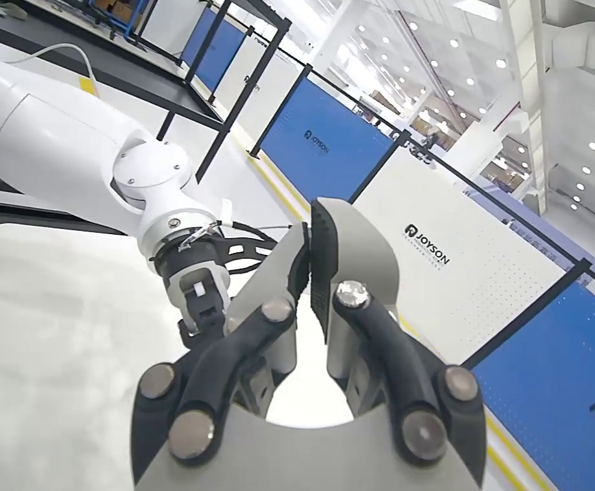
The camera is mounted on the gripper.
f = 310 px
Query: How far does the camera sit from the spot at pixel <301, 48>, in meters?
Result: 4.02 m.
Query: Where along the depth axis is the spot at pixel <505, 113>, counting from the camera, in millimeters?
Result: 3187 mm.
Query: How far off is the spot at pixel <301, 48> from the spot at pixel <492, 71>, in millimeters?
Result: 2541 mm.
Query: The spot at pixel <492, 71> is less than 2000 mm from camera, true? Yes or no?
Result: No.
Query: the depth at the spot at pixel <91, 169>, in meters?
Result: 0.27 m.
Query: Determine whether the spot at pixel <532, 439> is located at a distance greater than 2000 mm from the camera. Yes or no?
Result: No.
